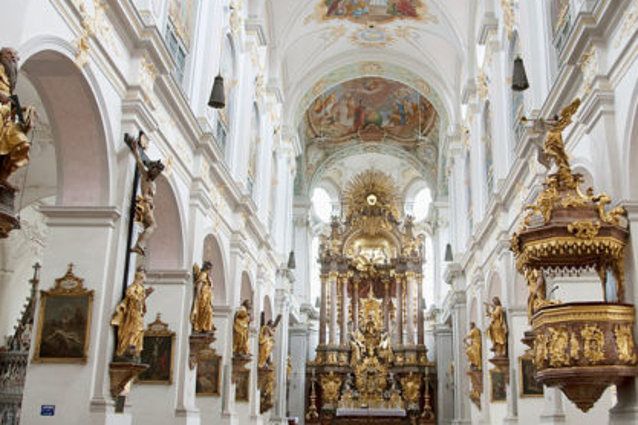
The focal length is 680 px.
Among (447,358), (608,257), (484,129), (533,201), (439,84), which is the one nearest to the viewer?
(608,257)

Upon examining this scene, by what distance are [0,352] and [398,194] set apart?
66.5ft

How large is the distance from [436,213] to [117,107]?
2273cm

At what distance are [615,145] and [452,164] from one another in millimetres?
16597

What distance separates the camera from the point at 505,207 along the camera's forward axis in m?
14.5

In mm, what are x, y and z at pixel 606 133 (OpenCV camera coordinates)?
(3650, -1000, 8404)

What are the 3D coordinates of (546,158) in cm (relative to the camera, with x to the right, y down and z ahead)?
(293, -70, 855)

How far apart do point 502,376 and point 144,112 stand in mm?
10248

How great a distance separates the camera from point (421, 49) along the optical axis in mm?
23252

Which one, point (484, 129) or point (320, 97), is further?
point (320, 97)

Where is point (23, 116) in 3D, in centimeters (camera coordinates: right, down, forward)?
(-244, -79, 578)

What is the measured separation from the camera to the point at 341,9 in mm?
21509

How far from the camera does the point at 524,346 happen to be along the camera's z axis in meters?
13.2

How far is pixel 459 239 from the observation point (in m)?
23.5

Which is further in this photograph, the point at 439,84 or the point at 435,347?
the point at 435,347

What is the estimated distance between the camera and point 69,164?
355 inches

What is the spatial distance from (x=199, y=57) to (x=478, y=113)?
30.7 feet

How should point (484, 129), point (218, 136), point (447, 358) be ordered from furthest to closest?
point (447, 358), point (484, 129), point (218, 136)

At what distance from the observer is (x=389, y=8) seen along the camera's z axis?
21.4 m

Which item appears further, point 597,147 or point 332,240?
point 332,240

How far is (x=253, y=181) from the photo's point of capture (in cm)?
1866

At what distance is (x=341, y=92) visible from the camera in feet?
92.1

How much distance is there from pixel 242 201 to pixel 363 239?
51.9 feet
